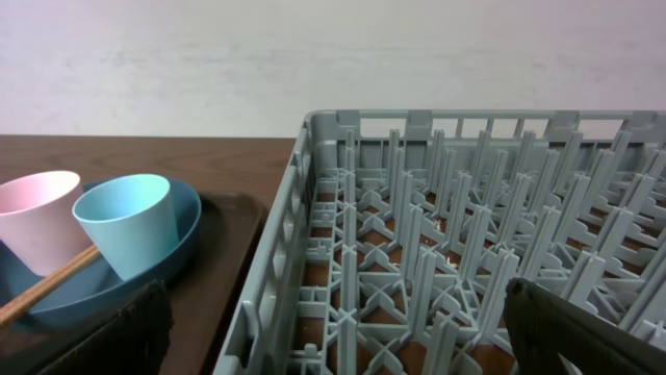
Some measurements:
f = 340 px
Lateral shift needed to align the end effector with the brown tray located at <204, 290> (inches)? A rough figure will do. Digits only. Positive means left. +5
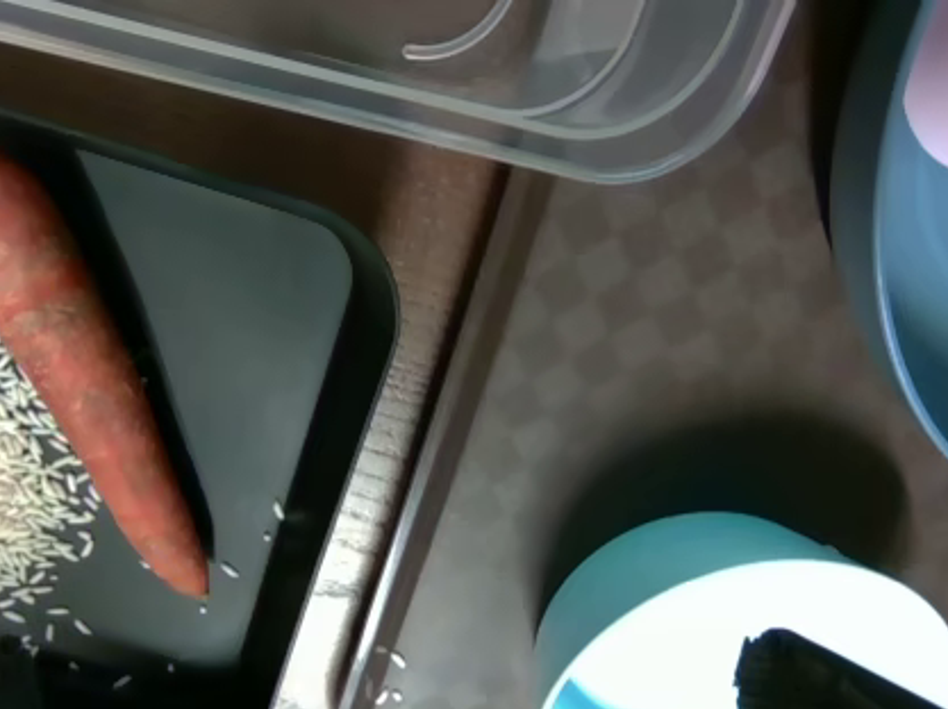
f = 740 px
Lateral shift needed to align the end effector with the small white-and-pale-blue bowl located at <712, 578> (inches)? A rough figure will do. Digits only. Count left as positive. -3
